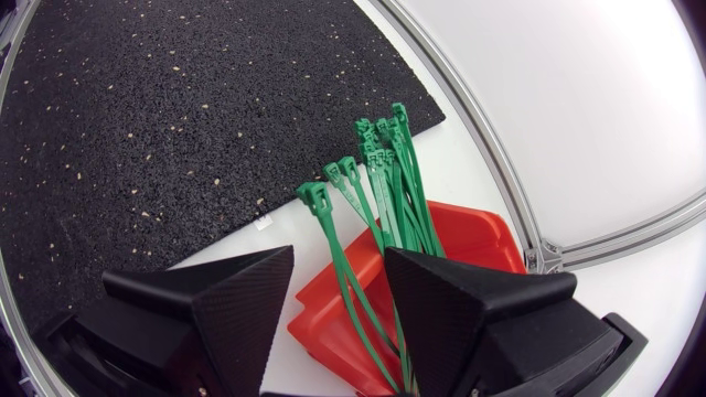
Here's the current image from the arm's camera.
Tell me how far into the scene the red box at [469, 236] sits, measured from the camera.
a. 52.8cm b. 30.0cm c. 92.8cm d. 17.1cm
d. 17.1cm
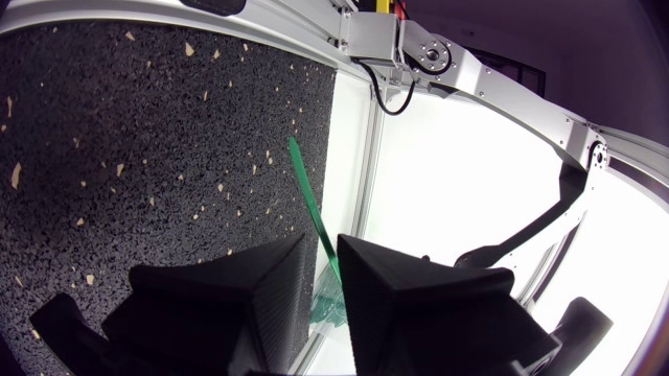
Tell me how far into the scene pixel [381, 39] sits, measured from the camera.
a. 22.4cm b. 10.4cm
a. 22.4cm
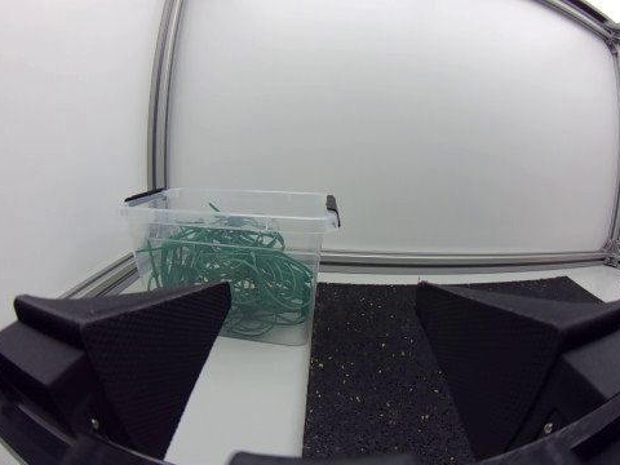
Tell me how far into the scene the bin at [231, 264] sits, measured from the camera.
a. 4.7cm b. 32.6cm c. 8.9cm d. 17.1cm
b. 32.6cm
